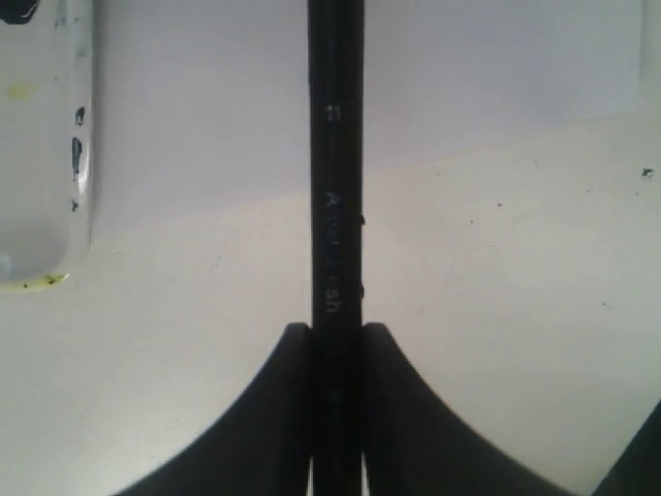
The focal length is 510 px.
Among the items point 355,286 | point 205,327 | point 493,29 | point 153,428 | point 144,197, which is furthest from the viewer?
point 153,428

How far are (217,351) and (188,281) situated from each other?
1.57 inches

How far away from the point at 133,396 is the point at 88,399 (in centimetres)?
2.1

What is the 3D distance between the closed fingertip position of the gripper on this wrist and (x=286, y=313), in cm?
10.8

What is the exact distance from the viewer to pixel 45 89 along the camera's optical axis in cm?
17.2

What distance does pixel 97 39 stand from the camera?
0.169 meters

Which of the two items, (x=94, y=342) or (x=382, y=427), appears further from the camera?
(x=94, y=342)

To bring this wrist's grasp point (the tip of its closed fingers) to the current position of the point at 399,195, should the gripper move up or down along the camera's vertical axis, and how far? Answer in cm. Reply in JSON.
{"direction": "up", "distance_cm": 4.4}

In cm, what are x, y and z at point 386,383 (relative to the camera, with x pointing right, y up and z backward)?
(1.0, -2.8, -8.9)

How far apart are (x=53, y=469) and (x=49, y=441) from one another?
0.021 metres

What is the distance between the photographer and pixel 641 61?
0.182 m

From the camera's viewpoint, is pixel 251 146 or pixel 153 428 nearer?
pixel 251 146

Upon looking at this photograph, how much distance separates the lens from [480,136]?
19.2 cm

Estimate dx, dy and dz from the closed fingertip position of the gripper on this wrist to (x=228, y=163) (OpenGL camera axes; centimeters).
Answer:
(-4.0, 5.5, -7.1)

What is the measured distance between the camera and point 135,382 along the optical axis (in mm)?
239

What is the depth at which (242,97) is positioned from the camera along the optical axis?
7.09 inches

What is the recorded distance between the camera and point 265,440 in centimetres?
7.2

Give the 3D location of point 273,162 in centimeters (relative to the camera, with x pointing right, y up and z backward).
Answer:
(-2.1, 2.4, -19.2)

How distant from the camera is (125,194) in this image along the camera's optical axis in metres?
0.195

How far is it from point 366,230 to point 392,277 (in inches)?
1.05

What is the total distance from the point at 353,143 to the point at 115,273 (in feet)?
0.486

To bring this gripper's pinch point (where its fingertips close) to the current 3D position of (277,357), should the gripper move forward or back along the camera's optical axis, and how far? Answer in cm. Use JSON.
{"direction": "back", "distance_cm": 2.1}

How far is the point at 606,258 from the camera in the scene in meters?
0.221

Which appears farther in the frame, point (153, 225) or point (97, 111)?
point (153, 225)

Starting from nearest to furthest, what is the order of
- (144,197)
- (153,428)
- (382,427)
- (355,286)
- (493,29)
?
1. (382,427)
2. (355,286)
3. (493,29)
4. (144,197)
5. (153,428)

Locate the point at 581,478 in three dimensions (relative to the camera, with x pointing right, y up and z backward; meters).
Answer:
(0.144, -0.145, -0.293)

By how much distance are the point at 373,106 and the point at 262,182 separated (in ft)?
0.165
